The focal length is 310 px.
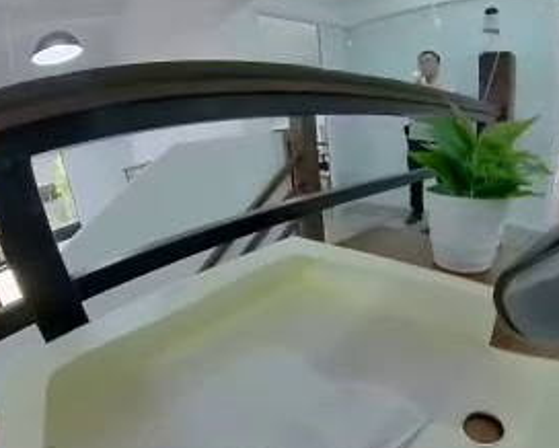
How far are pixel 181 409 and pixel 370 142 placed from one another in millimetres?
3857

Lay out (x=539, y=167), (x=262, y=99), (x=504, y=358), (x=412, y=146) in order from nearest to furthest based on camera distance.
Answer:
(x=504, y=358)
(x=539, y=167)
(x=262, y=99)
(x=412, y=146)

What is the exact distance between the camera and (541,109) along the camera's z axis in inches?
94.01

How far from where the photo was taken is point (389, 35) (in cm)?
349.9

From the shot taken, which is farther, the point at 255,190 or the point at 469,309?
the point at 255,190

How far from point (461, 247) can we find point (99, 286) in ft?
1.461

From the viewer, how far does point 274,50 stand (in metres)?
3.609

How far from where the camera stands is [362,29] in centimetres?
375.7

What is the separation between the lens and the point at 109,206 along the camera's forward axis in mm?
1688

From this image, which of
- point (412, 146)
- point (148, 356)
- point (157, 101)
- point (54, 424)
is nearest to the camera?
point (54, 424)

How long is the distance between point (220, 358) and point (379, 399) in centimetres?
13.5

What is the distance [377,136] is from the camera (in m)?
3.615

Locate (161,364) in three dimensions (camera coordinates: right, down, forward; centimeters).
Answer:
(-10.5, 11.4, 24.3)

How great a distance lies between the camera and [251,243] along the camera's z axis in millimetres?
2180

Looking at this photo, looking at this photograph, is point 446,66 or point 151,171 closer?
point 151,171

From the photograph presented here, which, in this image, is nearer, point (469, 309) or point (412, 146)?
point (469, 309)

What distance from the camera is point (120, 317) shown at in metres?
0.242

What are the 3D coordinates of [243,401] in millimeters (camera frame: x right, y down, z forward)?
(-29, 121, 192)

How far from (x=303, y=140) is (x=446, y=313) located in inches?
87.42

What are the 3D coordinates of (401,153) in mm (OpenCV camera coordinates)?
(1338, -845, 3393)

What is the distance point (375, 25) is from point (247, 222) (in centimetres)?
415.3

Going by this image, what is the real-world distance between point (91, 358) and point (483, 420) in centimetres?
27.2

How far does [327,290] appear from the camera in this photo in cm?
29.1
